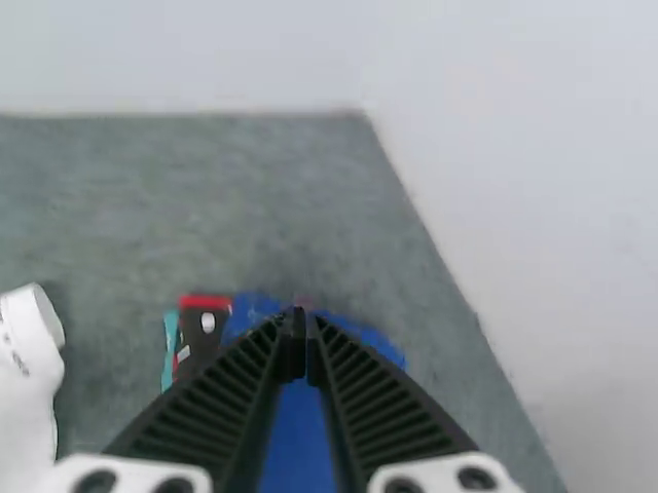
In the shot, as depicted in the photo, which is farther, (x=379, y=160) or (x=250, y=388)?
(x=379, y=160)

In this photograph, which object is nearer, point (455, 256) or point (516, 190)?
point (516, 190)

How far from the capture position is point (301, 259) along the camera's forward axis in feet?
1.495

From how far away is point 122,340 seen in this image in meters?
0.357

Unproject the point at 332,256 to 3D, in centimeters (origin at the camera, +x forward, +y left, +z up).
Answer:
(47.3, 0.7, -0.9)

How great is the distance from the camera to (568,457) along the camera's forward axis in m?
0.433

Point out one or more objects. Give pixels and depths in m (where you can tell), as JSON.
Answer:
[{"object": "pale wall", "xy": [514, 155], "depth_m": 0.427}, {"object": "blue shirt", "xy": [382, 346]}]

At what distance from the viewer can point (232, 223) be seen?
17.60 inches

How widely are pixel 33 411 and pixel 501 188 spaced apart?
0.420m

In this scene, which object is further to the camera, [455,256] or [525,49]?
[455,256]

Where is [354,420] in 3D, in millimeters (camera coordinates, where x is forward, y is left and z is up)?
(90, -3, -34)

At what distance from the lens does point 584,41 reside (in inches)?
14.12

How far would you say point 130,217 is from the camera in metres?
0.410

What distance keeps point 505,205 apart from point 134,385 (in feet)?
1.173

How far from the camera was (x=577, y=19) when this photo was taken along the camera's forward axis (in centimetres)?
36.0

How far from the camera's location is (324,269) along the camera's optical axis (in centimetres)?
46.1

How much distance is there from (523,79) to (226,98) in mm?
298

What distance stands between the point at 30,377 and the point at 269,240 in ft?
0.720
